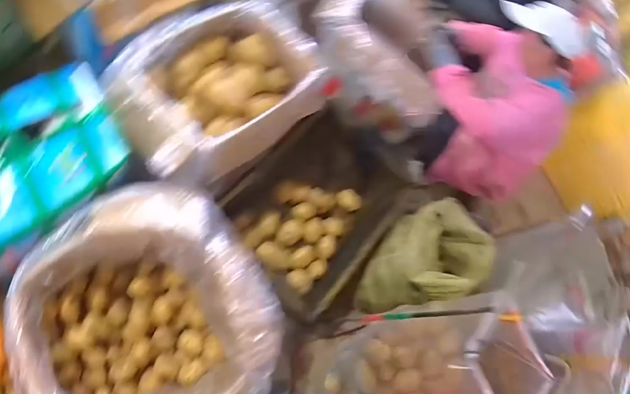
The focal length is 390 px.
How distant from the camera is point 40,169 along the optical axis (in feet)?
2.15

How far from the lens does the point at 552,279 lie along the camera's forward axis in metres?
0.87

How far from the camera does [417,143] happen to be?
138.9 cm

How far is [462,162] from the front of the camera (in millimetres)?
1222

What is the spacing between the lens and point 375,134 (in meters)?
1.35

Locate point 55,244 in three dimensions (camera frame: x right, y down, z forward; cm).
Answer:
(-51.2, 8.6, 64.8)

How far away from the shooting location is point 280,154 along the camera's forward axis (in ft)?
3.66

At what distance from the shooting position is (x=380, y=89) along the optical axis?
1277 millimetres

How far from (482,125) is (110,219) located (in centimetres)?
106.8

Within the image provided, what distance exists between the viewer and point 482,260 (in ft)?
3.18

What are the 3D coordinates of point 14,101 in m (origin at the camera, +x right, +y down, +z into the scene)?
(-0.661, -0.248, 0.676)

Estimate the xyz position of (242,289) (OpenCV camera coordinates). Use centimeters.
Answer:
(-14.7, 19.0, 77.9)

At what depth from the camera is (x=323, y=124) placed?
50.45 inches
